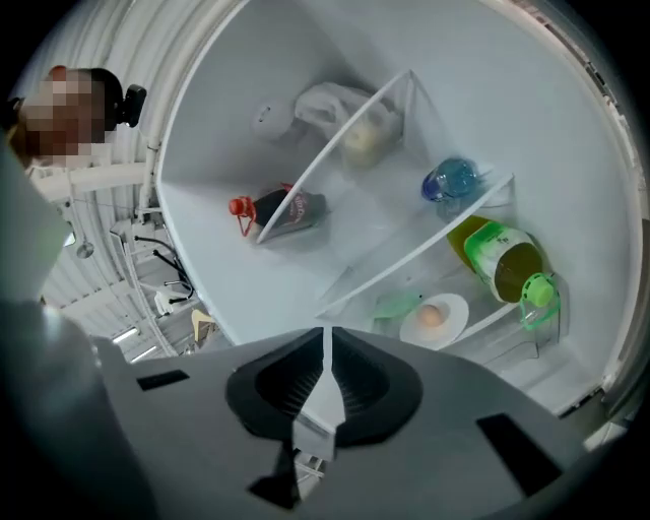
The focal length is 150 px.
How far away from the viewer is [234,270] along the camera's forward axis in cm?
24.8

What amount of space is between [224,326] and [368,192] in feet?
1.621

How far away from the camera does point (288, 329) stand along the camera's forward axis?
256 millimetres

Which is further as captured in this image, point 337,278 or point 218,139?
point 337,278

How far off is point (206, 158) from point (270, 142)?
16.5 centimetres

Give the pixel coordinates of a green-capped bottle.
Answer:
[503,263]

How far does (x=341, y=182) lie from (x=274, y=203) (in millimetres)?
274

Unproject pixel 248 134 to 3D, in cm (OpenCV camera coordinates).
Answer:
(-17.9, -28.3, 27.3)

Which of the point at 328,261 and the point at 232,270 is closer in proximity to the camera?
the point at 232,270

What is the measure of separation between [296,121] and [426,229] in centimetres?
46.9

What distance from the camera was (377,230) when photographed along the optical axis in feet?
1.574

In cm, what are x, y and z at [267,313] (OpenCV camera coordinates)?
(-10.2, 9.6, 24.7)

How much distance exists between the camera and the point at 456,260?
0.356m

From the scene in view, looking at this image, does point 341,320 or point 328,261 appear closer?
point 341,320

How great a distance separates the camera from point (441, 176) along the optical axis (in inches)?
8.38

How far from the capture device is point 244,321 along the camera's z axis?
0.692 ft

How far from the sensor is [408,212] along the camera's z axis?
1.384ft

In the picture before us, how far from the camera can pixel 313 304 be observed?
33.4 centimetres
